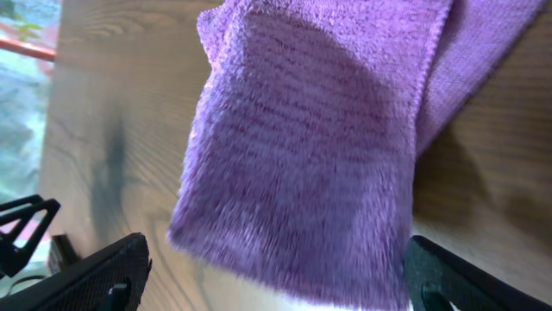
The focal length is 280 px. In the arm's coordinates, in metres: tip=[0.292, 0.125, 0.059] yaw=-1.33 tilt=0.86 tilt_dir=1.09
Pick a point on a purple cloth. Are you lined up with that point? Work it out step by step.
Purple cloth: at (329, 98)
Where the gripper would land, going straight down: (278, 255)
Error right in the image ~ 0.002 m
Error up in the image ~ 0.062 m
Image right, in the arm's axes = (cos(yaw), sin(yaw)) = (cos(-1.33), sin(-1.33)) = (0.238, -0.971)
Image up, in the arm's axes = (-sin(yaw), cos(yaw)) = (0.971, 0.238)
Move = error right * image right + error up * image up = 0.002 * (0.238, -0.971) + 0.062 * (0.971, 0.238) = (0.061, 0.013) m
Target = tip + move = (0.292, 0.125) + (0.061, 0.013) = (0.353, 0.138) m
Distance to move = sqrt(0.061**2 + 0.013**2) = 0.062 m
Lined up (within 0.02 m)? 0.062 >= 0.02, so no
